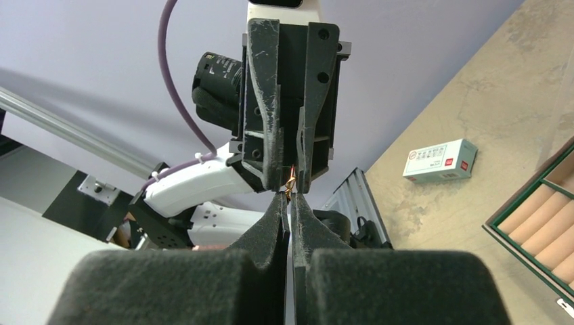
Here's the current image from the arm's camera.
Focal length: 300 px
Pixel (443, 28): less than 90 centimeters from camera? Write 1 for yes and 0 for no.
1

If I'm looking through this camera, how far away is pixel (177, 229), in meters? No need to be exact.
I'd estimate 0.46 meters.

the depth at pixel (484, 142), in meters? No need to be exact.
Estimated at 0.45 meters.

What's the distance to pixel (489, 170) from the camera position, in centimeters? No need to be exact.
Pixel (489, 170) sits about 42 centimeters away.

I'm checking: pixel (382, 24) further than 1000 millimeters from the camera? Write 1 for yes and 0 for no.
0

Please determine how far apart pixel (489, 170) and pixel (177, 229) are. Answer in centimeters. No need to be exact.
Straight line: 48 centimeters.

